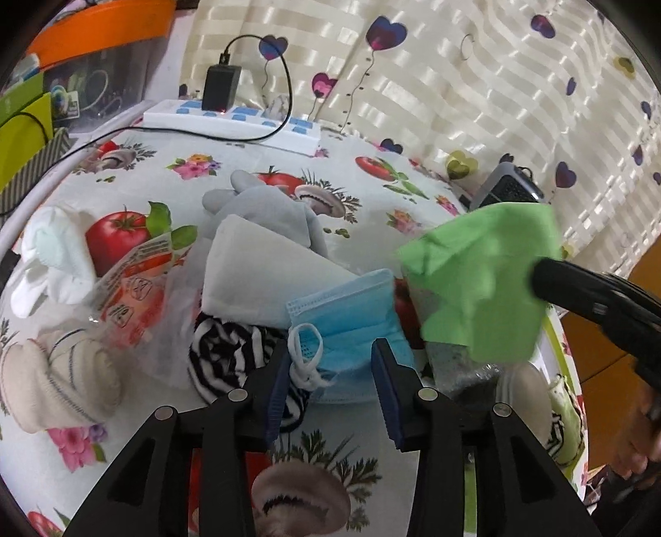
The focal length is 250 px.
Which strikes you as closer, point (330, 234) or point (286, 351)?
point (286, 351)

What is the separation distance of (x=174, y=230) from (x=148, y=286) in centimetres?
7.6

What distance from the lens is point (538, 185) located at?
439 mm

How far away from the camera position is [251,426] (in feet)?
0.22

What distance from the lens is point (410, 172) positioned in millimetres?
416

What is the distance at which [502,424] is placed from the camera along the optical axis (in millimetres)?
56

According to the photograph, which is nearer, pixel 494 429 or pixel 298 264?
pixel 494 429

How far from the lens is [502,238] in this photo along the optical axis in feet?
0.34

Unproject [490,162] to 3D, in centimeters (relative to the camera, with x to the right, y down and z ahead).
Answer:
(34.4, -25.4, 42.2)

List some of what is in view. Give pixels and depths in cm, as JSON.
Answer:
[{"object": "green cloth", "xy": [483, 276], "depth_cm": 11.2}, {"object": "blue mask", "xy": [351, 314], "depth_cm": 13.6}]

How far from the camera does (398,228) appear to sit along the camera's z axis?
0.27m

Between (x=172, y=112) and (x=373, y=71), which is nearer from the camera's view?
(x=172, y=112)

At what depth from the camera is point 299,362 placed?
104mm

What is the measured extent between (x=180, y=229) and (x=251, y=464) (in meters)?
0.17

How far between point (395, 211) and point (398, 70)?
0.25 metres

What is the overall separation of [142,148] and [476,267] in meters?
0.35

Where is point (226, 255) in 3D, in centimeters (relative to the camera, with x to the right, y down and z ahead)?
(-4.6, -1.1, 10.6)

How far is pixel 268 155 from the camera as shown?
276 mm
